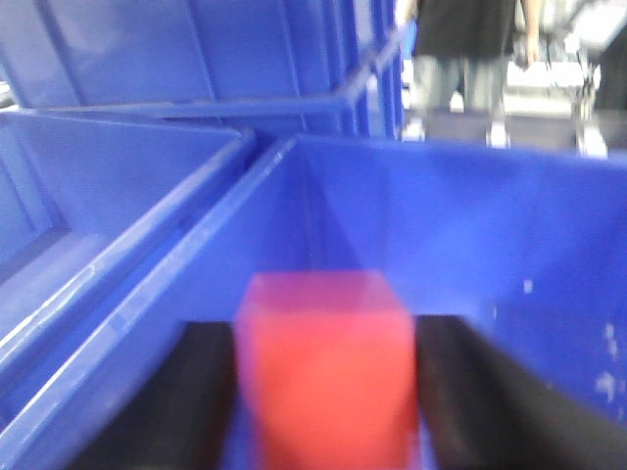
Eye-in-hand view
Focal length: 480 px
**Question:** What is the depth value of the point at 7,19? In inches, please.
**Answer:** About 22.0 inches.

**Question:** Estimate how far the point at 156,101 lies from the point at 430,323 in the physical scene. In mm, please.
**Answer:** About 510 millimetres.

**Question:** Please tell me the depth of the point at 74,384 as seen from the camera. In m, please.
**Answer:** About 0.241 metres.

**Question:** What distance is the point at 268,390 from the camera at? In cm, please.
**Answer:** About 9.7 centimetres.

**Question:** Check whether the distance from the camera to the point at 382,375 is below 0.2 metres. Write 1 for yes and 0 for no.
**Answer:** 1

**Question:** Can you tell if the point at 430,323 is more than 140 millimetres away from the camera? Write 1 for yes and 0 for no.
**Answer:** 0

